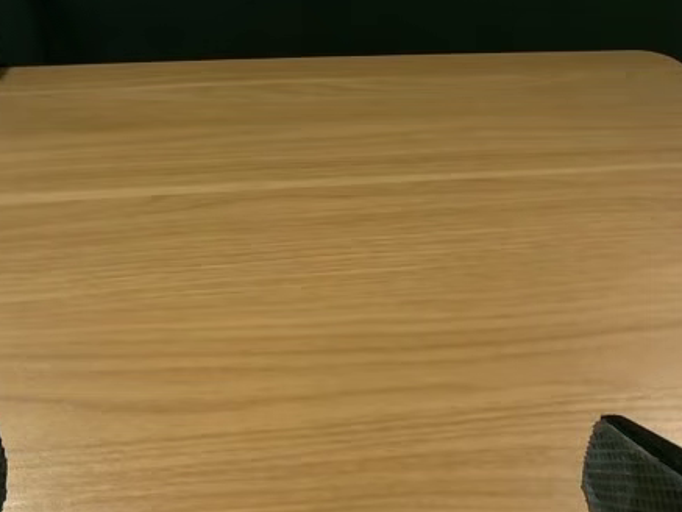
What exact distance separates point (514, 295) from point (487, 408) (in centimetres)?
8.1

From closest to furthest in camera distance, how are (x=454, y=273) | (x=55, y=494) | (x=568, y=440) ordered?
(x=55, y=494) < (x=568, y=440) < (x=454, y=273)

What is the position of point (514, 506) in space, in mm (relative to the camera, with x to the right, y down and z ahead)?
(67, 98, 246)

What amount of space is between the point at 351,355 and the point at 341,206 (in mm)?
127

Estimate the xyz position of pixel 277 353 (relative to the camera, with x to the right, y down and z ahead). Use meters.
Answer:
(-0.032, 0.048, 0.298)

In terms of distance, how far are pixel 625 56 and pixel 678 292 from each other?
372 millimetres

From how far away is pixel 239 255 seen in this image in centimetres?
35.3

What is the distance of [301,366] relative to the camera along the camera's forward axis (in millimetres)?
293

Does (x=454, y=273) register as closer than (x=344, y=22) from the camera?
Yes

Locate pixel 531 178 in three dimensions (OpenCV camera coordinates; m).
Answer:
(0.134, -0.055, 0.438)

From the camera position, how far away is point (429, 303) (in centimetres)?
33.2

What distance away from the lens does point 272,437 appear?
0.261m

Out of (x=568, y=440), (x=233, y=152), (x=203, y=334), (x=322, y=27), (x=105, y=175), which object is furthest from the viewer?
(x=322, y=27)

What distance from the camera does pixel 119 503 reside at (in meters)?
0.233

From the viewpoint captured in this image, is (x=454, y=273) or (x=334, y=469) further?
(x=454, y=273)

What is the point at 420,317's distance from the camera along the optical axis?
1.061 ft

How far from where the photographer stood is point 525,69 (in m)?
0.594

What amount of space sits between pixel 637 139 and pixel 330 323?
324 millimetres

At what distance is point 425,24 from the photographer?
66.2cm

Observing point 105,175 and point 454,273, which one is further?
point 105,175

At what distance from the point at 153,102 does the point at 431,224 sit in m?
0.271

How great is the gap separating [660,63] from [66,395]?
62.5 cm

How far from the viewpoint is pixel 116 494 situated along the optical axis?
0.235m
